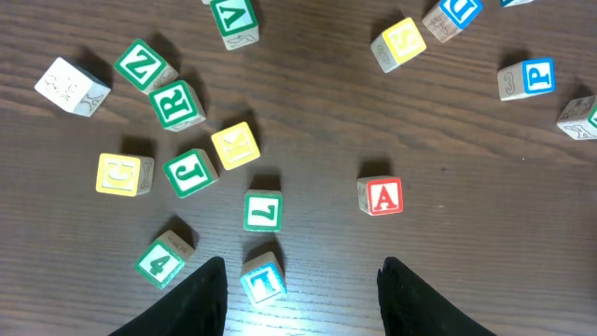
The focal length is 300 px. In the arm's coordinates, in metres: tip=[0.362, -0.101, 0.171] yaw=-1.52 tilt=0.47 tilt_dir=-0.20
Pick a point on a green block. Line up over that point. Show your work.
Green block: pixel (264, 201)
Where the gripper would land: (276, 209)
Error right in the image ≈ -0.010 m
Error up in the image ≈ 0.007 m
Image right, in the arm's axes = (cos(yaw), sin(yaw)) = (cos(-1.52), sin(-1.52)) = (0.051, -0.999)
Image up, in the arm's axes = (-sin(yaw), cos(yaw)) = (0.999, 0.051)
Move = error right * image right + error up * image up = -0.010 * (0.051, -0.999) + 0.007 * (0.999, 0.051) = (0.006, 0.010) m
New position = tip + move = (0.362, -0.101) + (0.006, 0.010) = (0.368, -0.091) m
Length of the move = sqrt(0.006^2 + 0.010^2) = 0.012 m
Lined up already (within 0.02 m)? 0.012 < 0.02, so yes
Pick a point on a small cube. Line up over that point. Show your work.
Small cube: pixel (262, 276)
Where the gripper would land: (276, 209)
Error right in the image ≈ -0.010 m
Error up in the image ≈ -0.055 m
Image right, in the arm's axes = (cos(yaw), sin(yaw)) = (cos(-1.52), sin(-1.52)) = (0.051, -0.999)
Image up, in the arm's axes = (-sin(yaw), cos(yaw)) = (0.999, 0.051)
Move = error right * image right + error up * image up = -0.010 * (0.051, -0.999) + (-0.055) * (0.999, 0.051) = (-0.055, 0.007) m
New position = tip + move = (0.362, -0.101) + (-0.055, 0.007) = (0.307, -0.094) m
Length of the move = sqrt((-0.055)^2 + 0.007^2) = 0.055 m
Lined up already (within 0.02 m)? 0.055 >= 0.02, so no
